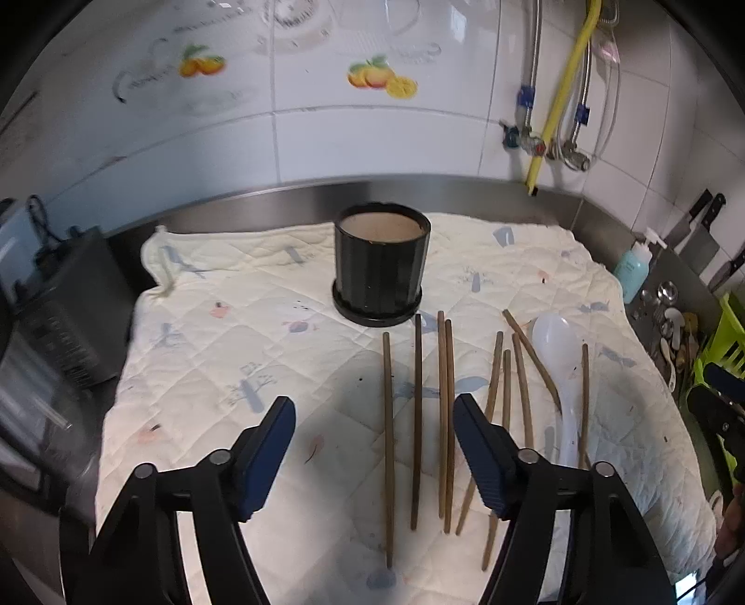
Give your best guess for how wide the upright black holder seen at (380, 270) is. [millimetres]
96
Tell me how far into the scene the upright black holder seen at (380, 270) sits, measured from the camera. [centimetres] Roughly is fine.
28
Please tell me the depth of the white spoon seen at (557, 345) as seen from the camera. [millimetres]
319
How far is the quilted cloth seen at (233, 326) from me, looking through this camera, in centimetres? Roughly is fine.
32
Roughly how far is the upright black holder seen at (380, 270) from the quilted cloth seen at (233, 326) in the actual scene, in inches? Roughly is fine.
7
